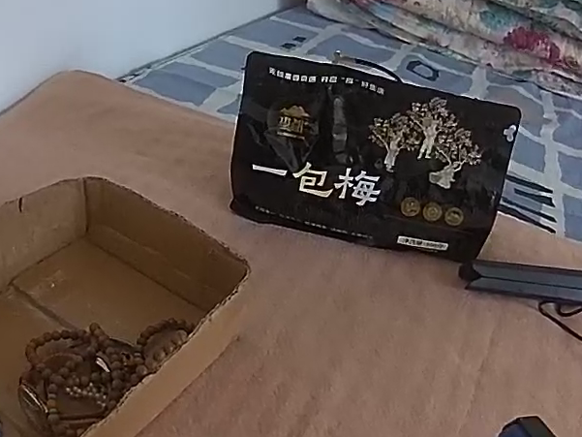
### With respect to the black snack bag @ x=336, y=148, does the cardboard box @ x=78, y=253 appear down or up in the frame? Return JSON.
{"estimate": "down"}

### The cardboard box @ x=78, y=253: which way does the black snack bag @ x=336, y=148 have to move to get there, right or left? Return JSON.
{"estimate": "left"}

